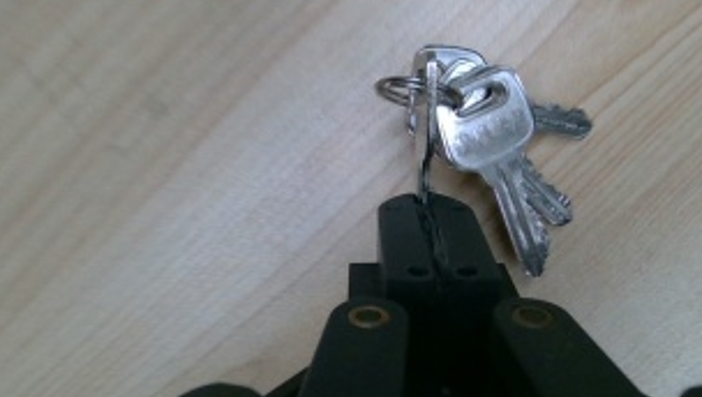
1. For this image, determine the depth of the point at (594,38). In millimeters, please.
133 mm
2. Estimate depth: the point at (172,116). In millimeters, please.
142 mm
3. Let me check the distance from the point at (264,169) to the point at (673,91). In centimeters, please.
11.2 cm
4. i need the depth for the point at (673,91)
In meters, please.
0.130 m
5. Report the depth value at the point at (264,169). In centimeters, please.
13.9 cm
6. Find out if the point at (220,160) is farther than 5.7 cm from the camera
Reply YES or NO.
YES
